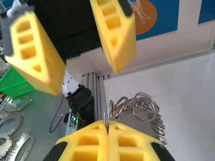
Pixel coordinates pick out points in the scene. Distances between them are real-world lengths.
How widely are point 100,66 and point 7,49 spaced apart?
70.5cm

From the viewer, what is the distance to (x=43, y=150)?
1.578 ft

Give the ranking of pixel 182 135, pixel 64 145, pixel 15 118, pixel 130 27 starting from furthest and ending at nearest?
pixel 15 118 → pixel 182 135 → pixel 130 27 → pixel 64 145

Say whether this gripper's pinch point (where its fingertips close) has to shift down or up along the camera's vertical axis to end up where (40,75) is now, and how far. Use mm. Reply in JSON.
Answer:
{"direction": "up", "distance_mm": 36}

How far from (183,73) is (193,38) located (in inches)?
10.54

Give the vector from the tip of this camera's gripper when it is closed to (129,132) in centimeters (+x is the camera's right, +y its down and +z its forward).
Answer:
(1.1, -0.4, -2.0)

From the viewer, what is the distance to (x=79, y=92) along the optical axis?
0.465 meters

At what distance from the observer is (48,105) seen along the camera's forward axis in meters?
0.675

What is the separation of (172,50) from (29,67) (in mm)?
835

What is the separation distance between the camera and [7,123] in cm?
63.8

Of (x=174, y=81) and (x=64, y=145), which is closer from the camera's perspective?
(x=64, y=145)

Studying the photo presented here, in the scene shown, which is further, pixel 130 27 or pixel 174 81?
pixel 174 81

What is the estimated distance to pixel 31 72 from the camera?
0.081 m

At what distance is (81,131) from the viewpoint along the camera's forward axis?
0.074 metres

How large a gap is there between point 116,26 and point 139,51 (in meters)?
0.700

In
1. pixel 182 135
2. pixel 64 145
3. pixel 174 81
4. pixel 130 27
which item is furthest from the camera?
pixel 174 81

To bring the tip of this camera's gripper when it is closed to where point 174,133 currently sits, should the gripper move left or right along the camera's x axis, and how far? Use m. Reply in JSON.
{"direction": "right", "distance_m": 0.216}

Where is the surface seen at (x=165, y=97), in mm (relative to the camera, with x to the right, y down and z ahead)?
(239, 68, 538)

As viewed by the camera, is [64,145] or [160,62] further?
[160,62]

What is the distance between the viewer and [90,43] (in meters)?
0.152

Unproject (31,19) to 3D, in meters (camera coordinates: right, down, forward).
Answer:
(-0.055, -0.045, 0.096)

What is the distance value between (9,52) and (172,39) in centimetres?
80.1

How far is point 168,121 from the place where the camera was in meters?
0.454

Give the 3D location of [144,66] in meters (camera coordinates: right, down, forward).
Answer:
(0.235, -0.086, 0.814)

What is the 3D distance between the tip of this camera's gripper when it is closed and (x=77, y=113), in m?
0.452

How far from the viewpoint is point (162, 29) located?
0.690 metres

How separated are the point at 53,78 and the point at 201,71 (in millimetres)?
695
